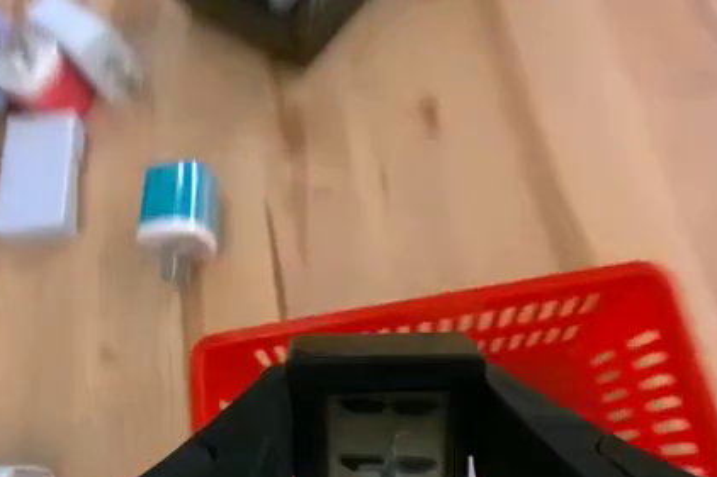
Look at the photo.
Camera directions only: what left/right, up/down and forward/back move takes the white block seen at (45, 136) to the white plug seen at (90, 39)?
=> right: 0.026 m, up: 0.042 m, back: 0.010 m
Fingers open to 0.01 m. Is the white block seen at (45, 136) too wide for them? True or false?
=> true
